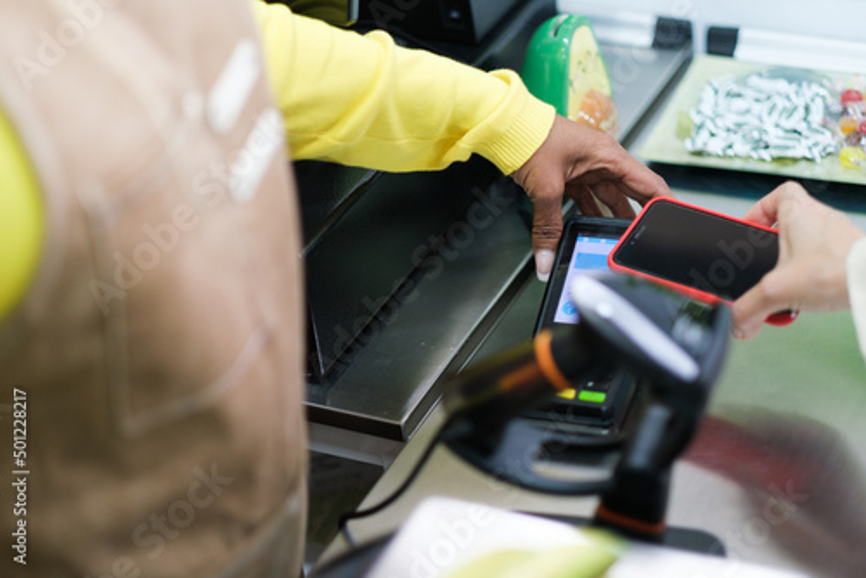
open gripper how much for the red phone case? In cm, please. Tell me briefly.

Looks like 5.9 cm.

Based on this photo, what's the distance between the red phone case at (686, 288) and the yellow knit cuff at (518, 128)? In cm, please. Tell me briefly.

Roughly 18.5 cm in a straight line.

